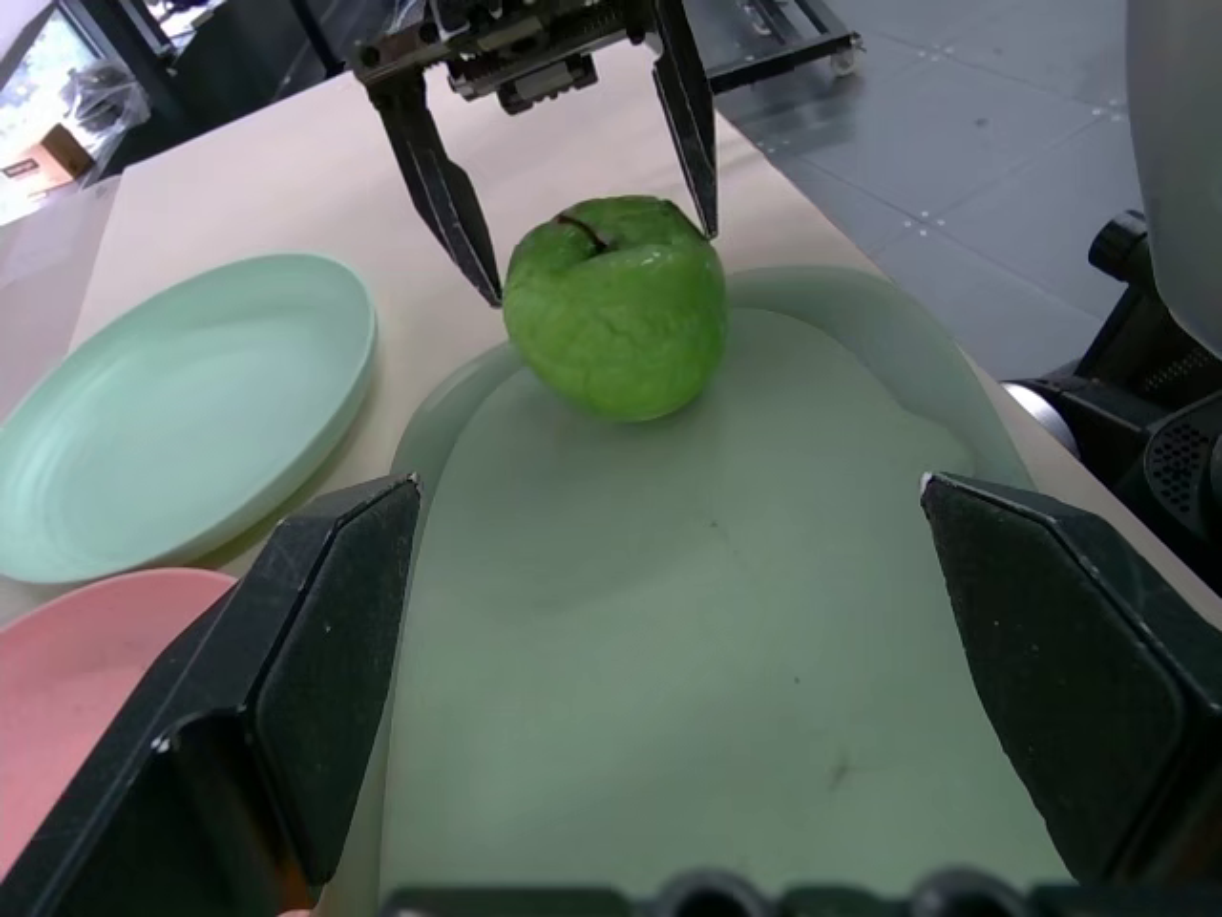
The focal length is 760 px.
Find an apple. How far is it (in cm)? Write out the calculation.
Pixel: (613, 285)
Edge pixels: (614, 197), (614, 419)
Size in the image = 419 - 197 = 222 px
Real size: about 7.0 cm
Depth = focal length * real size / size in the image = 760 * 7.0 / 222 = 24.0 cm
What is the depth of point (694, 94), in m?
0.227
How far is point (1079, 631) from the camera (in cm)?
7.0
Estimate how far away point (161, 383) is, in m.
0.378
